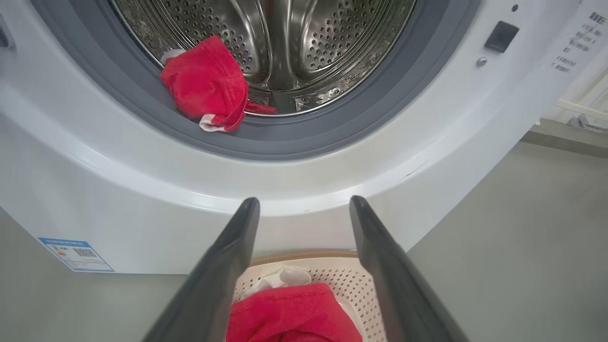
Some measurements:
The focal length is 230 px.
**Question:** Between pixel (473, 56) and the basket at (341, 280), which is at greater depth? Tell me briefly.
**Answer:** The basket at (341, 280), I'd say.

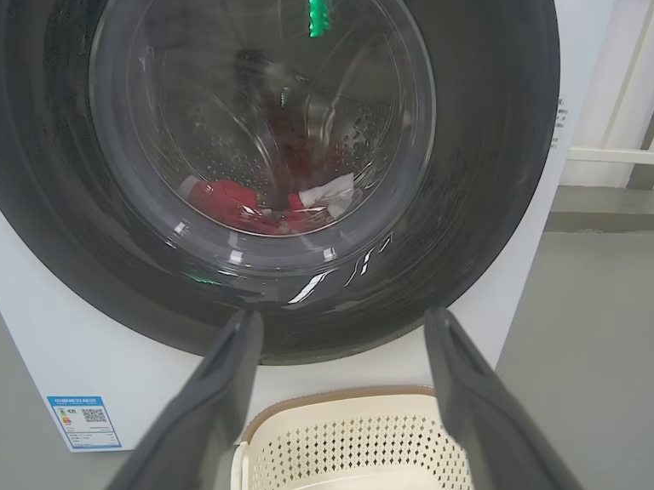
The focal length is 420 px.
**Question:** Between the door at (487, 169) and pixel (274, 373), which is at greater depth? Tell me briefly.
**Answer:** Pixel (274, 373), I'd say.

